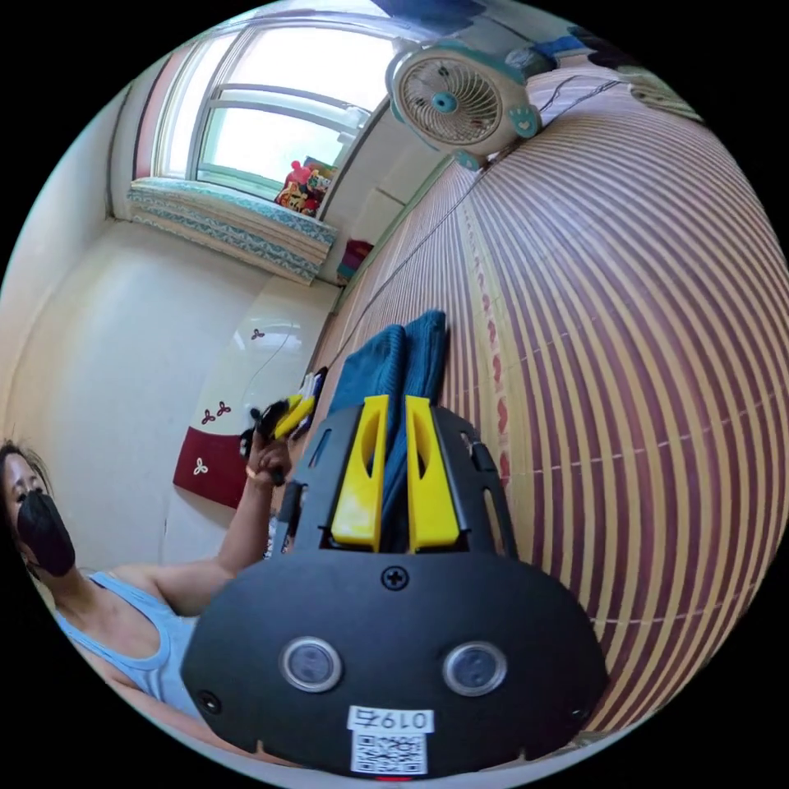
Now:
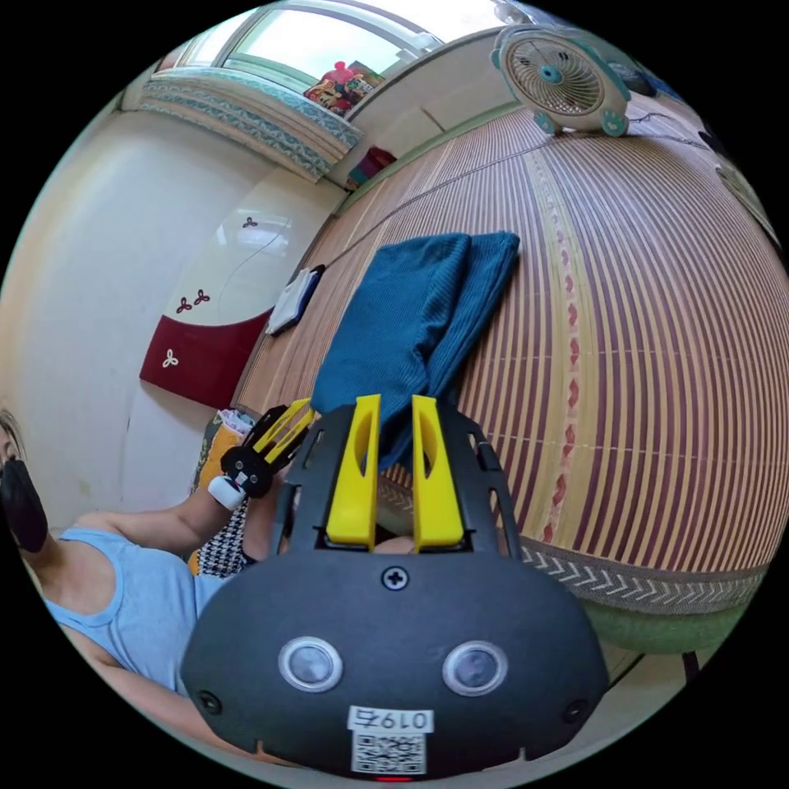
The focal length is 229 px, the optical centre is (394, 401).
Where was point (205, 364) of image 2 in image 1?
[234, 470]
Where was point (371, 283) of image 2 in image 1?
[340, 395]
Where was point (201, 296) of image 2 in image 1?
[223, 407]
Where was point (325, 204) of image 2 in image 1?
[323, 303]
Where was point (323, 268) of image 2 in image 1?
[325, 370]
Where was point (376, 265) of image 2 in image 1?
[345, 374]
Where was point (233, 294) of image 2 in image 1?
[252, 403]
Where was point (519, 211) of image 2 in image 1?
[451, 279]
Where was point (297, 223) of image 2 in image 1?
[303, 324]
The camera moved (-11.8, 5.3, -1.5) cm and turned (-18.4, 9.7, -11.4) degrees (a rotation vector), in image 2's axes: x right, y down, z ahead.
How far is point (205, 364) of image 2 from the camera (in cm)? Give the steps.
Match in image 1: (234, 470)
Lens distortion: too large to triangulate
Depth ≈ 100.9 cm
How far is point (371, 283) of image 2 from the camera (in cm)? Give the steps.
Match in image 1: (340, 395)
Lens distortion: too large to triangulate
Depth ≈ 41.9 cm
